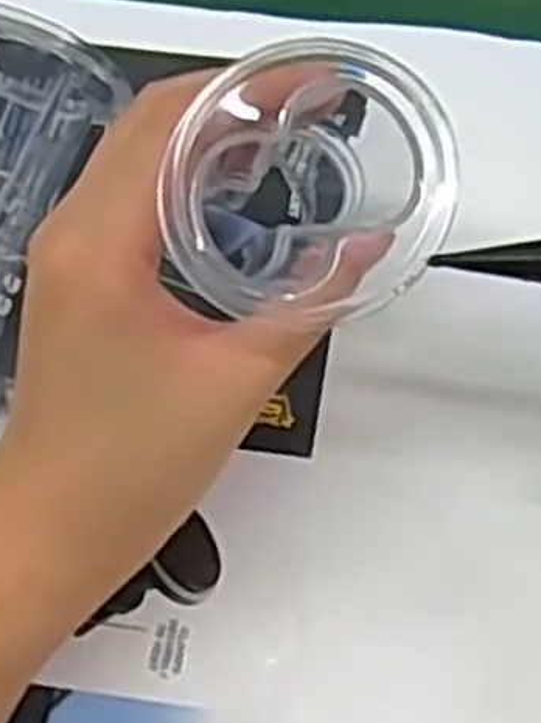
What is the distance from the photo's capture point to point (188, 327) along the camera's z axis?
299 millimetres

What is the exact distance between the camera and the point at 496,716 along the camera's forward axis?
0.361 metres

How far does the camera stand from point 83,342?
293 millimetres

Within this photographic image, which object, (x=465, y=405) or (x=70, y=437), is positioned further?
(x=465, y=405)

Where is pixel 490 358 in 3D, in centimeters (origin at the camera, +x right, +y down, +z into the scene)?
(7.2, -0.1, 39.0)

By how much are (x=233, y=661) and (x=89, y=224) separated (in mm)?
152

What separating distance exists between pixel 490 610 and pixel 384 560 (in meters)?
0.035

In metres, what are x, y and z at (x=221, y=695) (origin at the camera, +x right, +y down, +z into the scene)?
(-0.013, 0.097, 0.371)

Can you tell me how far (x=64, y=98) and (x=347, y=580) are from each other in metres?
0.176

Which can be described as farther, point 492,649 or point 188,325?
point 492,649

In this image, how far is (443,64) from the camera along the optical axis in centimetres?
42.2

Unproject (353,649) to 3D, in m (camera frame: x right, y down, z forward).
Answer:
(0.025, 0.085, 0.371)

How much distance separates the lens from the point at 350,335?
397mm

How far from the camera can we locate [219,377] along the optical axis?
0.304m

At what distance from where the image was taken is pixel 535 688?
1.190ft

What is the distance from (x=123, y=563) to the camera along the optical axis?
31.7cm

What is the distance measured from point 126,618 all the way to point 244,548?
40 mm

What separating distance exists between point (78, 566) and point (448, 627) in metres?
0.120

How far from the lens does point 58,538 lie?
0.306 meters

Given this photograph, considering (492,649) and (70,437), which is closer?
(70,437)
